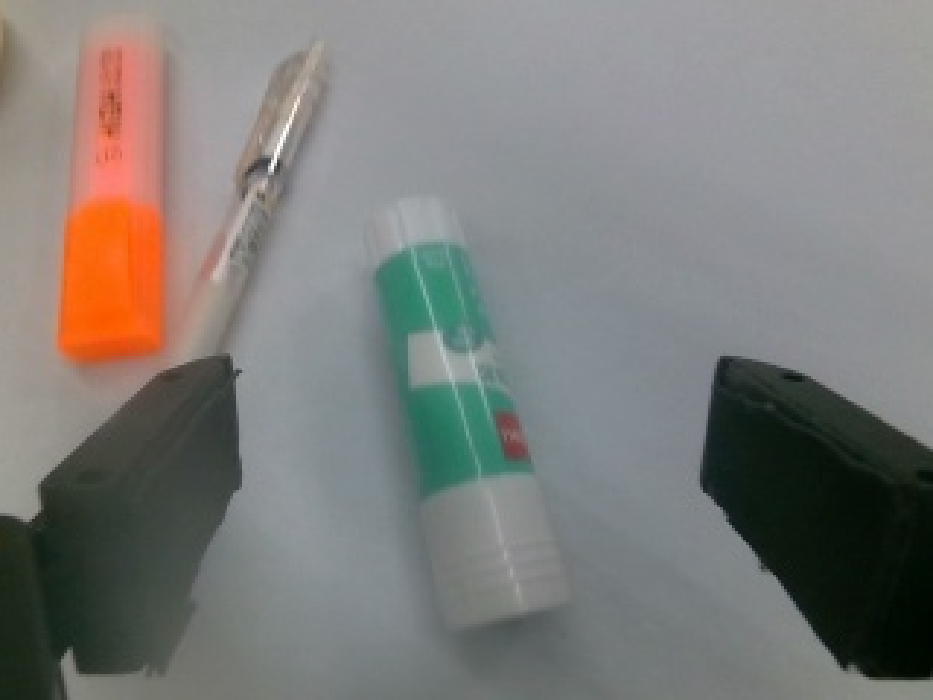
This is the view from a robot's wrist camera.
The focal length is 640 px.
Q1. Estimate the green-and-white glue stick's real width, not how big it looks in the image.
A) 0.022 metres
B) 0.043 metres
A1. A

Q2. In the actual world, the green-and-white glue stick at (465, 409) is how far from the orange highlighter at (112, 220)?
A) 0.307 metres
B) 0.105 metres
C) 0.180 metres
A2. B

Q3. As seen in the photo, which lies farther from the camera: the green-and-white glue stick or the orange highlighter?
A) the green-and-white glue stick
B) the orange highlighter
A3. B

